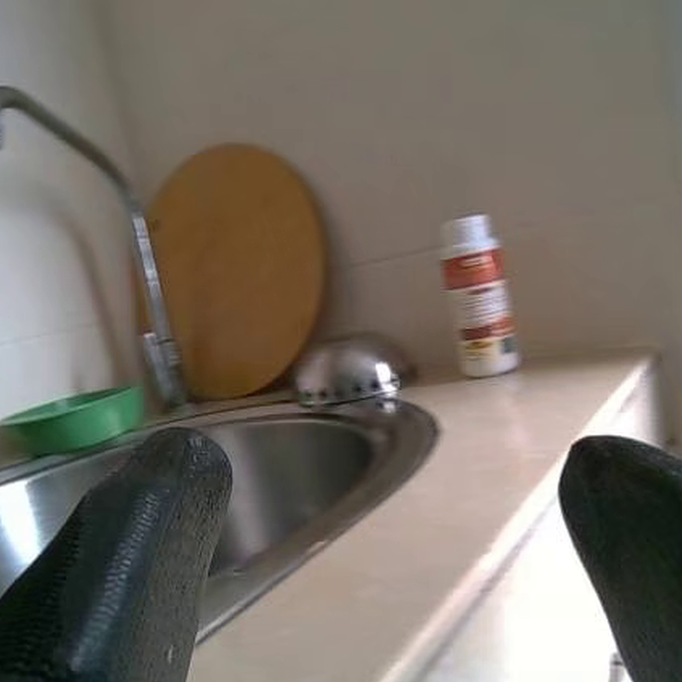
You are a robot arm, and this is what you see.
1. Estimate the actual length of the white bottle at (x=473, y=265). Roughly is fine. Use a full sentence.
From one end to the other, the white bottle at (x=473, y=265) is roughly 13cm.
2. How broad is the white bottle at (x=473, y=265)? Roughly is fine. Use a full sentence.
To grasp the white bottle at (x=473, y=265), the gripper must open about 5cm.
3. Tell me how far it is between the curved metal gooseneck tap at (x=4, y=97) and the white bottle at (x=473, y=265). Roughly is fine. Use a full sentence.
A straight line from the curved metal gooseneck tap at (x=4, y=97) to the white bottle at (x=473, y=265) would be 41cm long.
